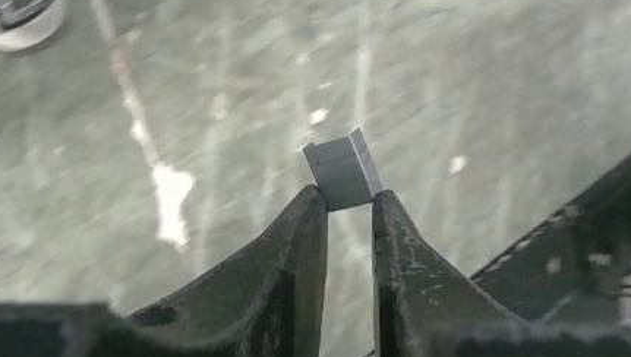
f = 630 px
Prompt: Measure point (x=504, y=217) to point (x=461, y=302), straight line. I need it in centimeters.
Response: 34.5 cm

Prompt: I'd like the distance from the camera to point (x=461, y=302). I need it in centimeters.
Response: 8.0 cm

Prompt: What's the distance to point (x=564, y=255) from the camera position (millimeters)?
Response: 449 mm

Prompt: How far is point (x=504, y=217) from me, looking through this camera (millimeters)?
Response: 409 mm

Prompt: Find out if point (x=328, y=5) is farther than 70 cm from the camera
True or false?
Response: false

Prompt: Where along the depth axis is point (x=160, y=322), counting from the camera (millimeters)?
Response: 73 mm

